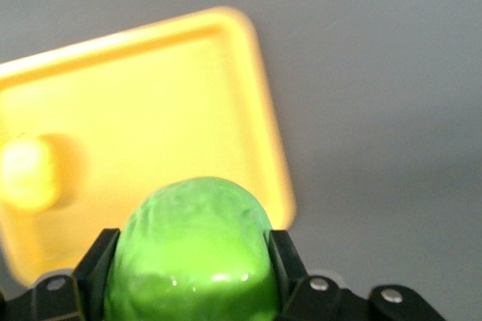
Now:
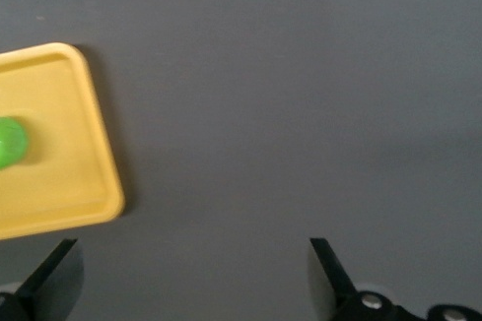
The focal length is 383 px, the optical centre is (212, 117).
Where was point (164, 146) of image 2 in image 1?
[336, 140]
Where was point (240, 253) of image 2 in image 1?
[426, 274]
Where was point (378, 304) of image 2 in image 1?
on the gripper
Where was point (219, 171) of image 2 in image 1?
[403, 169]
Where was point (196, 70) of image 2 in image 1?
[378, 43]
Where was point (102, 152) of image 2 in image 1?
[267, 149]
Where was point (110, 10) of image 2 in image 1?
out of view
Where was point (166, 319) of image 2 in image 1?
out of view
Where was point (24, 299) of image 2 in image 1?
on the gripper
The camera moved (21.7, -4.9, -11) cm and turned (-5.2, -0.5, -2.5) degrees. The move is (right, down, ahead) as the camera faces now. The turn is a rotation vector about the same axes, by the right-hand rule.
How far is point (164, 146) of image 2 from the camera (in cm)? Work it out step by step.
In image 1: (336, 140)
Lens distortion: small
Without the rotation = (336, 140) rotated by (5.2, 0.5, 2.5) degrees = (339, 111)
Disparity in x = 339 − 164 = 175 px
Pixels from centre = 339 − 212 = 127 px
Depth = (focal length × move right − pixels from centre × move ahead) ÷ disparity = (383 × 21.7 − 127 × (-11)) ÷ 175 = (8311.1 − (-1397)) ÷ 175 = 9708.1 ÷ 175 = 55.5 cm
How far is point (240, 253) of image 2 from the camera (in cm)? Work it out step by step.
In image 1: (426, 274)
Lens distortion: small
Without the rotation = (426, 274) rotated by (5.2, 0.5, 2.5) degrees = (417, 244)
Disparity in x = 417 − 240 = 177 px
Pixels from centre = 417 − 212 = 205 px
Depth = (focal length × move right − pixels from centre × move ahead) ÷ disparity = (383 × 21.7 − 205 × (-11)) ÷ 177 = (8311.1 − (-2255)) ÷ 177 = 10566.1 ÷ 177 = 59.7 cm
